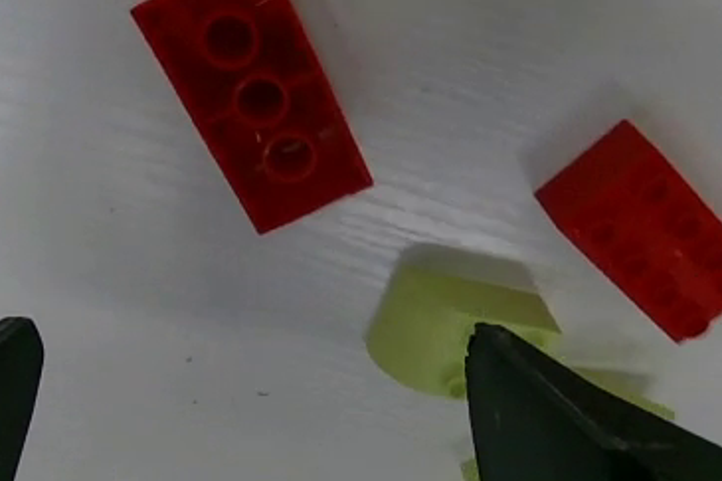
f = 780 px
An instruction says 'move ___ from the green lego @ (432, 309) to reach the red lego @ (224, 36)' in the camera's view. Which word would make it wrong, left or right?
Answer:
right
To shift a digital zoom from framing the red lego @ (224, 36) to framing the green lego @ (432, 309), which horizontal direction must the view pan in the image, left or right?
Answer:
right
